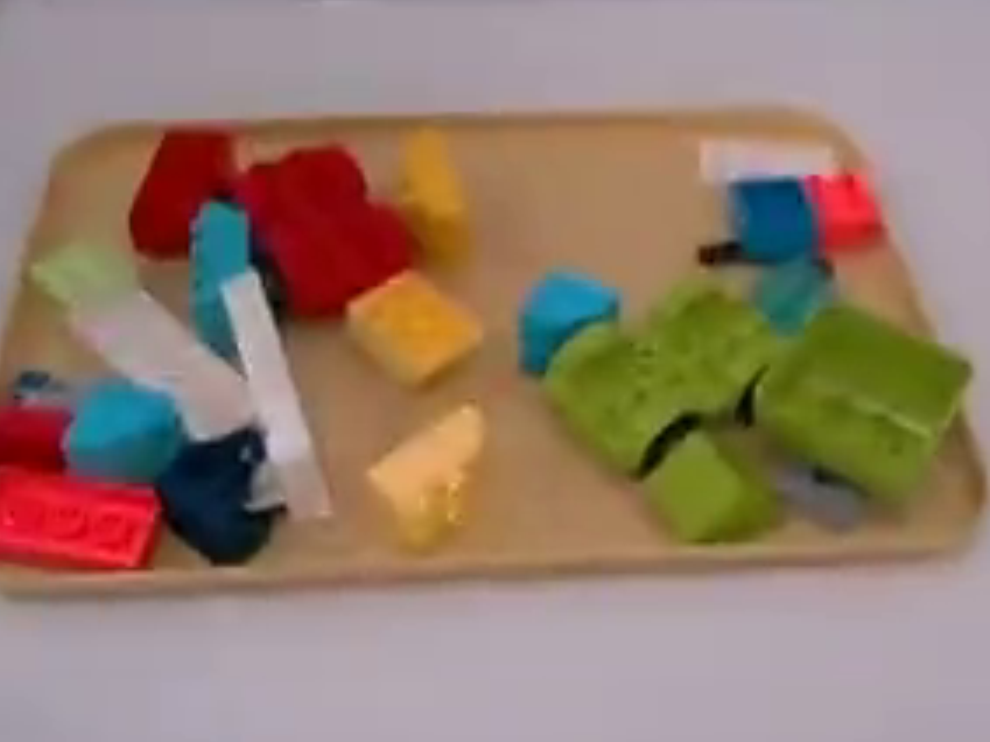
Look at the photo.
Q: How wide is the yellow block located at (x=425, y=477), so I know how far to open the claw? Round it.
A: Roughly 4 centimetres.
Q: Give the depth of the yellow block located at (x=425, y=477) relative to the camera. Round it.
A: Roughly 48 centimetres.
